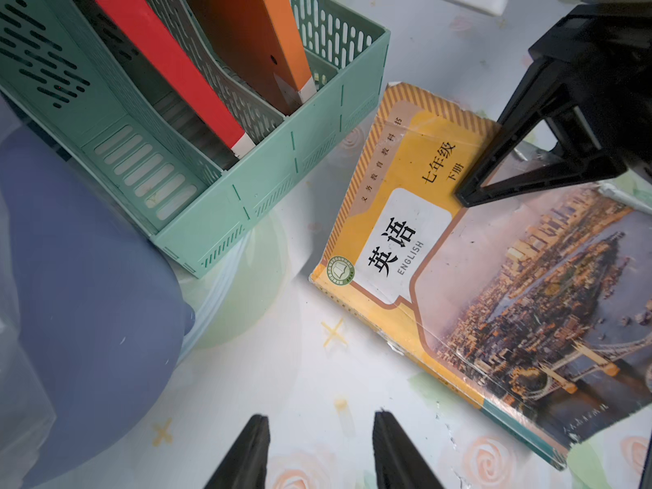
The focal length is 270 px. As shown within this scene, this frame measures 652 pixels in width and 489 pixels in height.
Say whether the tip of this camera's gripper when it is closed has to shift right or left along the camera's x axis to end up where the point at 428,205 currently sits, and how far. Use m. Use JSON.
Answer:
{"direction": "right", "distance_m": 0.075}

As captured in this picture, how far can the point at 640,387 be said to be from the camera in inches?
7.26

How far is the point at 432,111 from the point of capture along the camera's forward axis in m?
0.171

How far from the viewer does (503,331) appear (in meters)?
0.218

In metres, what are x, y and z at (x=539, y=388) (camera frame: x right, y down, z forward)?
(0.174, 0.110, 0.220)

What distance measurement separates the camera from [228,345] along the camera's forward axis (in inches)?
10.70

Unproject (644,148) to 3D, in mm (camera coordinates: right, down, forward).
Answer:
(143, -40, 124)

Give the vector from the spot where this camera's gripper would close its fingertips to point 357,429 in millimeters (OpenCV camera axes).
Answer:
(30, 105, 151)

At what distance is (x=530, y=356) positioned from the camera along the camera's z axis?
0.706ft

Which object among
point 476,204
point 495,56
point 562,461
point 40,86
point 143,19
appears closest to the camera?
point 143,19

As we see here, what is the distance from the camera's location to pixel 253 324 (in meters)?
0.279

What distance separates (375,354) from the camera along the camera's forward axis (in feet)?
0.875

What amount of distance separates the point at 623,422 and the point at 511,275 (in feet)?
0.642

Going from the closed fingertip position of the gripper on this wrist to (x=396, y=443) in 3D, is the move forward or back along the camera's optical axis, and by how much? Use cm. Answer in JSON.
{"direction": "back", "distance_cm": 2.1}

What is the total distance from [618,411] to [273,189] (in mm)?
337

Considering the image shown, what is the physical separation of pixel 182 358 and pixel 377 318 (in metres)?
0.195

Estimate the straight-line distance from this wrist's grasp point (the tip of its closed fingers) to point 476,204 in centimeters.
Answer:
15.6

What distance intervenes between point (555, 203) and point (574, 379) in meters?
0.133

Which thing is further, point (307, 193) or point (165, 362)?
point (307, 193)

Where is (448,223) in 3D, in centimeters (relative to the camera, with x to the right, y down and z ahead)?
(9.0, -1.4, 20.2)

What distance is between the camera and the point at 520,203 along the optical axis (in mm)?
178

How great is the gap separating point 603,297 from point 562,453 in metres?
0.136

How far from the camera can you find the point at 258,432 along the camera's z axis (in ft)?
0.257

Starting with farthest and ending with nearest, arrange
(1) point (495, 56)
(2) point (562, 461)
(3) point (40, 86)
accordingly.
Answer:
(1) point (495, 56) → (3) point (40, 86) → (2) point (562, 461)

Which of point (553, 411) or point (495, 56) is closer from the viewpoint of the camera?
point (553, 411)

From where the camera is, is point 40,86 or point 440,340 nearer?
point 440,340

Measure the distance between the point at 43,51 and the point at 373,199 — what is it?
36.9 cm
